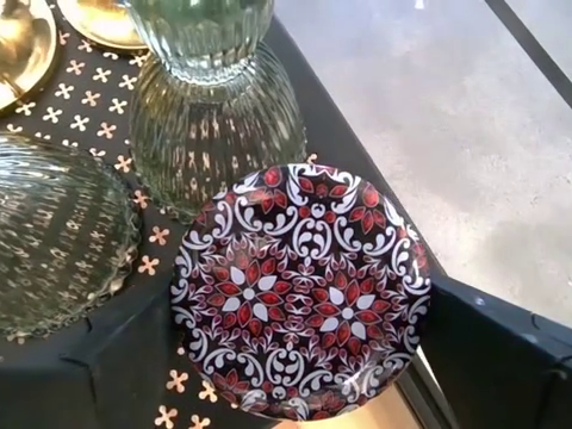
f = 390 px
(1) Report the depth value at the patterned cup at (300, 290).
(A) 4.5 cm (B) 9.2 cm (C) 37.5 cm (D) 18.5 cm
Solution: B
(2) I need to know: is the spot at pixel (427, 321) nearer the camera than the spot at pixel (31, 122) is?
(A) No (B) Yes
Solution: B
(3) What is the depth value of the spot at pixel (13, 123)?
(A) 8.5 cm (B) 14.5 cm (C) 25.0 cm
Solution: B
